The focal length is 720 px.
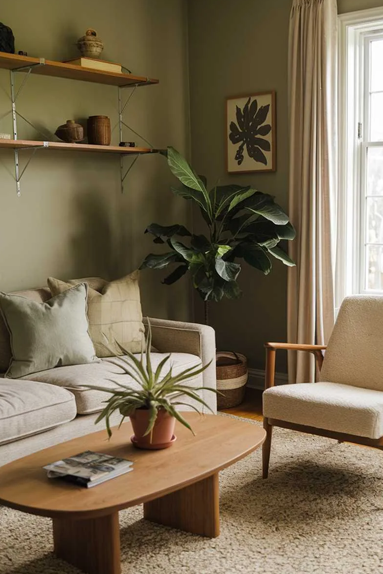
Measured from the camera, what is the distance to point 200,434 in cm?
280

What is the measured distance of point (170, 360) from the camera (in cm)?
389

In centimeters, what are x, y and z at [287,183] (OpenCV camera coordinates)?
(63, -68, 475)

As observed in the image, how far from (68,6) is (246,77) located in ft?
4.06

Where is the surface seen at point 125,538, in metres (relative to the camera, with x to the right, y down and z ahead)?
(-0.25, 0.97, 2.75)

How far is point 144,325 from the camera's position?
4311mm

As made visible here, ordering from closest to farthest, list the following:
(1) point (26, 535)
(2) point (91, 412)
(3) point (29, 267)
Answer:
1. (1) point (26, 535)
2. (2) point (91, 412)
3. (3) point (29, 267)

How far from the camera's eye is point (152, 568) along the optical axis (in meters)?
2.52

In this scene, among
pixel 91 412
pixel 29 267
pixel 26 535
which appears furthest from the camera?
pixel 29 267

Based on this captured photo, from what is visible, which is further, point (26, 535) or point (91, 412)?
point (91, 412)

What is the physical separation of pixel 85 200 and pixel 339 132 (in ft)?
5.38

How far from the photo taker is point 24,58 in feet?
12.5

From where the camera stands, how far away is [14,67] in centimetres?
403

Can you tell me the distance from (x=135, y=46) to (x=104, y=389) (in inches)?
119

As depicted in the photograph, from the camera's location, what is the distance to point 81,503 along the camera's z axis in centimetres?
216

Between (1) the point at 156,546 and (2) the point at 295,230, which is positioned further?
(2) the point at 295,230

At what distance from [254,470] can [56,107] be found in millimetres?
2437

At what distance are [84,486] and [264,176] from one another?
3.05m

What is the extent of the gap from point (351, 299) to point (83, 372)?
142 cm

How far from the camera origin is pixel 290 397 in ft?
10.5

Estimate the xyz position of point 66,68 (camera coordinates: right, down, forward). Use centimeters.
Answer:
(-70, -122, 408)

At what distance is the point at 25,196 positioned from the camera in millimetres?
4237

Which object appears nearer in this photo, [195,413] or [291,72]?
[195,413]
